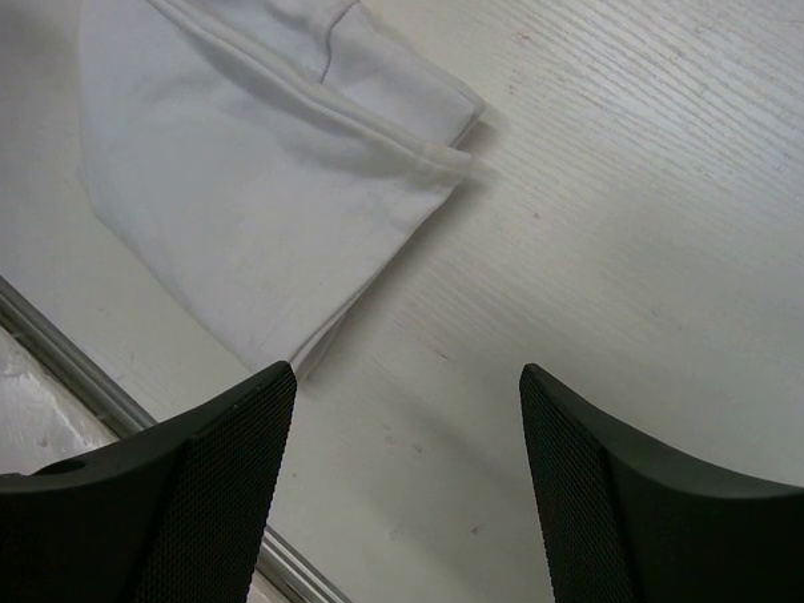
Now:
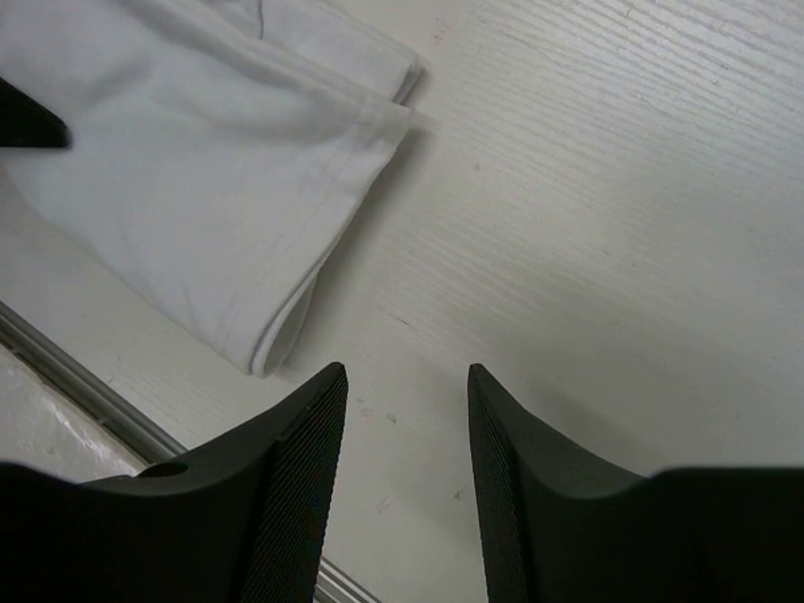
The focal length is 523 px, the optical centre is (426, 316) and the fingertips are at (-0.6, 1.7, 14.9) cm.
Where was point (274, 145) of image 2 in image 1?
[329, 172]
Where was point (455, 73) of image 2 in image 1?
[525, 124]
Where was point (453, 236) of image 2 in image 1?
[502, 279]
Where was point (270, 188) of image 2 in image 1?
[319, 212]
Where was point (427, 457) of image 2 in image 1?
[449, 489]
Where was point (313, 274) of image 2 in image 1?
[355, 298]
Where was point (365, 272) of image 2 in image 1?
[406, 301]
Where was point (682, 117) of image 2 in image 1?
[742, 196]
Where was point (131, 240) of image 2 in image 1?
[171, 243]
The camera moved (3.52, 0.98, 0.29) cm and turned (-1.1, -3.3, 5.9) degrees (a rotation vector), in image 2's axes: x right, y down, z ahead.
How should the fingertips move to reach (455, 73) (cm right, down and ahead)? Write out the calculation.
Same point in image 1: (525, 124)
Lens distortion: small
With the camera's turn undone = (525, 124) rotated by (1.1, 3.3, -5.9) degrees = (536, 99)
Shift in x = 536 − 455 = 81 px
Pixels from centre = 536 − 426 = 110 px
Depth = (focal length × move right − pixels from centre × move ahead) / shift = (523 × 3.52 − 110 × 0.29) / 81 = (1840.96 − 31.9) / 81 = 1809.06 / 81 = 22.3 cm
Right of the camera = (x − centre x) × depth / focal length = (455 − 426) × 22.3 / 523 = 1.2 cm
Down from the camera = (y − centre y) × depth / focal length = (73 − 316) × 22.3 / 523 = -10.4 cm
From the fingertips = (right, down, depth) − fingertips = (1.2, -10.4, 22.3) − (-0.6, 1.7, 14.9) = (1.8, -12.1, 7.4) cm
Between the fingers? no
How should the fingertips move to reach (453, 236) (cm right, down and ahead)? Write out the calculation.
Same point in image 1: (502, 279)
Lens distortion: small
With the camera's turn undone = (502, 279) rotated by (1.1, 3.3, -5.9) degrees = (528, 259)
Shift in x = 528 − 453 = 75 px
Pixels from centre = 528 − 426 = 102 px
Depth = (focal length × move right − pixels from centre × move ahead) / shift = (523 × 3.52 − 102 × 0.29) / 75 = (1840.96 − 29.58) / 75 = 1811.38 / 75 = 24.2 cm
Right of the camera = (x − centre x) × depth / focal length = (453 − 426) × 24.2 / 523 = 1.2 cm
Down from the camera = (y − centre y) × depth / focal length = (236 − 316) × 24.2 / 523 = -3.7 cm
From the fingertips = (right, down, depth) − fingertips = (1.2, -3.7, 24.2) − (-0.6, 1.7, 14.9) = (1.8, -5.4, 9.3) cm
Between the fingers? no
